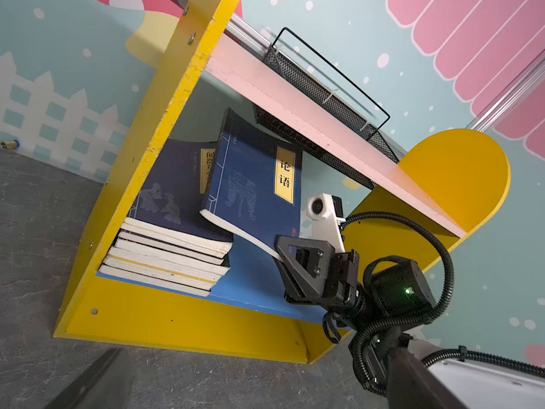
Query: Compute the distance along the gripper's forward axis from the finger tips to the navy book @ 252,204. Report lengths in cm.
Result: 24.4 cm
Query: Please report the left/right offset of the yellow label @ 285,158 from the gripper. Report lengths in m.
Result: 0.046 m right
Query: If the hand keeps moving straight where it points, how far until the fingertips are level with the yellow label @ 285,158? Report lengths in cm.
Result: 34.8 cm
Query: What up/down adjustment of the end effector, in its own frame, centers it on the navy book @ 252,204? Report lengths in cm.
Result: 7.2 cm down
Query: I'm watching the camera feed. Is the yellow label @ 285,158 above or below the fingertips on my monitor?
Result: above
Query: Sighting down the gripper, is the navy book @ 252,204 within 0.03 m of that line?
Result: nope
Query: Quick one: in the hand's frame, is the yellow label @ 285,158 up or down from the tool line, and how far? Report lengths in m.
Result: 0.057 m down
